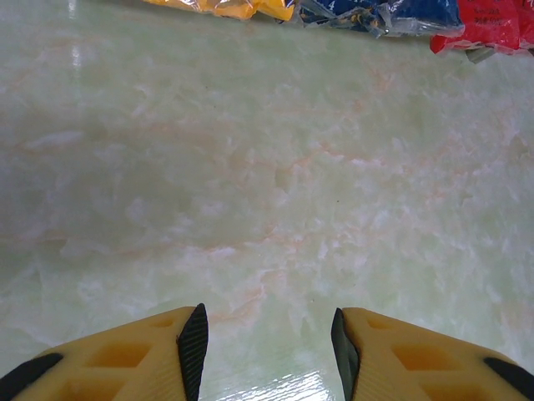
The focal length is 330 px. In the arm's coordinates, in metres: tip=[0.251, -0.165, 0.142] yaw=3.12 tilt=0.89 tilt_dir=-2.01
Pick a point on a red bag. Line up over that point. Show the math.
Red bag: at (490, 20)
Going straight down, the gripper lands at: (180, 297)
Offset right in the image ≈ 0.211 m
Offset up in the image ≈ 0.219 m
Image right, in the arm's axes = (cos(yaw), sin(yaw)) = (cos(3.12), sin(3.12)) = (-1.000, 0.022)
Image up, in the arm's axes = (-sin(yaw), cos(yaw)) = (-0.022, -1.000)
Move = offset right * image right + offset up * image up = 0.211 * (-1.000, 0.022) + 0.219 * (-0.022, -1.000) = (-0.216, -0.214) m
Goal = tip + move = (0.251, -0.165) + (-0.216, -0.214) = (0.035, -0.379) m
Distance to move = sqrt((-0.216)^2 + (-0.214)^2) = 0.304 m
Already lined up (within 0.02 m)? 0.304 >= 0.02, so no
